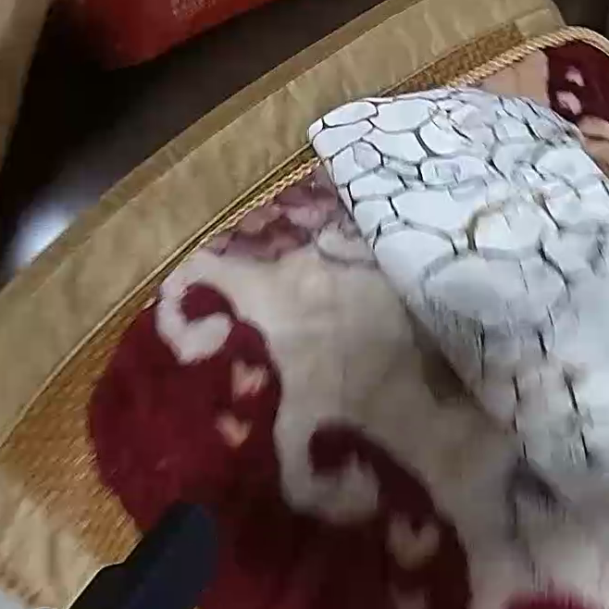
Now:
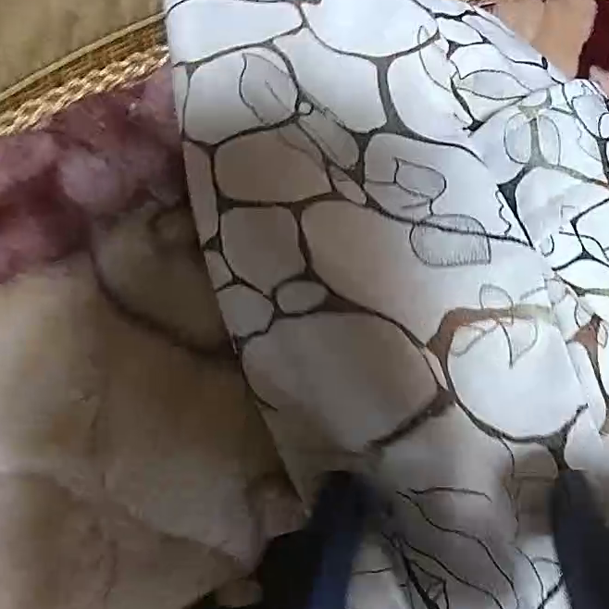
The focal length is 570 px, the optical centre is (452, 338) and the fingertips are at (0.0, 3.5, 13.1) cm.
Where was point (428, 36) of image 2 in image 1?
[434, 111]
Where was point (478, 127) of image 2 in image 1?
[473, 142]
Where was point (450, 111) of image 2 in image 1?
[456, 140]
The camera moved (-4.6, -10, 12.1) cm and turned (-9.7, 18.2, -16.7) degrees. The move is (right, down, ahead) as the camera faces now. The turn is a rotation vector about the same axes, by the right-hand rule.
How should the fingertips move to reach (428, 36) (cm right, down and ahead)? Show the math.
In image 1: (434, 111)
Lens distortion: too large to triangulate
Depth ≈ 14.2 cm
Right of the camera ≈ -0.7 cm
Down from the camera ≈ -8.4 cm
Offset = (right, down, depth) - fingertips = (-0.7, -8.4, 14.2) - (0.0, 3.5, 13.1) = (-0.7, -11.9, 1.1) cm
Between the fingers? no
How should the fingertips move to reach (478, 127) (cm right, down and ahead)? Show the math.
In image 1: (473, 142)
Lens distortion: small
Corrected for the turn = (473, 142) rotated by (9.7, -18.2, 16.7) degrees = (362, 9)
Shift in y = 9 - 127 = -118 px
Pixels from centre = 9 - 338 = -329 px
Depth = (focal length * move down - pixels from centre * move ahead) / shift = (570 * (-10) - (-329) * 12.1) / (-118) = (-5700 - (-3980.9)) / (-118) = -1719.1 / (-118) = 14.6 cm
Right of the camera ≈ 0.7 cm
Down from the camera ≈ -5.7 cm
Offset = (right, down, depth) - fingertips = (0.7, -5.7, 14.6) - (0.0, 3.5, 13.1) = (0.7, -9.2, 1.5) cm
Between the fingers? no
